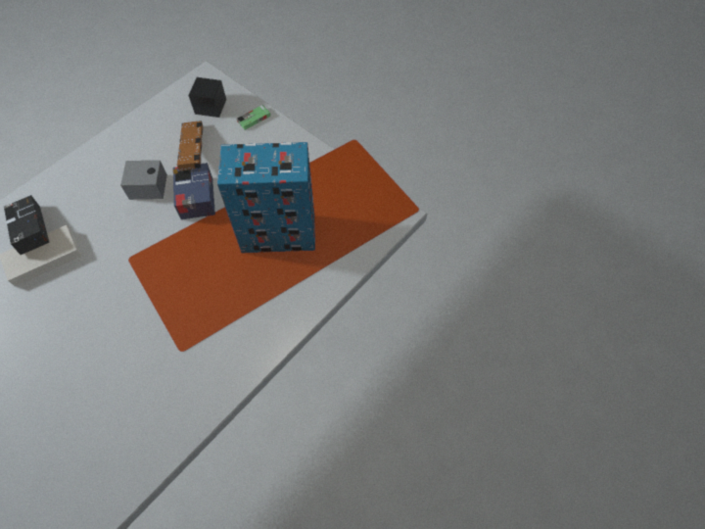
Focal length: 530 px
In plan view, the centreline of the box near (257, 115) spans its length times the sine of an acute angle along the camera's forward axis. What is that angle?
Roughly 38 degrees
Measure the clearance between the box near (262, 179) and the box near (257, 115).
Roughly 22 centimetres
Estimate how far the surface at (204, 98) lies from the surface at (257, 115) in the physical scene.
Roughly 11 centimetres
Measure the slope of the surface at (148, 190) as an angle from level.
Roughly 90 degrees
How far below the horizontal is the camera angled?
Roughly 61 degrees
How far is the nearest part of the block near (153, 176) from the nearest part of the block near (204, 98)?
Roughly 16 centimetres
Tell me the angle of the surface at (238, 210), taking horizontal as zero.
Roughly 90 degrees
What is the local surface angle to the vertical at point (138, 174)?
Roughly 90 degrees
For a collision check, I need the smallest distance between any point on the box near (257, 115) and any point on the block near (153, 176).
Roughly 18 centimetres
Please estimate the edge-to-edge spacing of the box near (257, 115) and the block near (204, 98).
Roughly 4 centimetres
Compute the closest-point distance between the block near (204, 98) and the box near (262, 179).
Roughly 26 centimetres
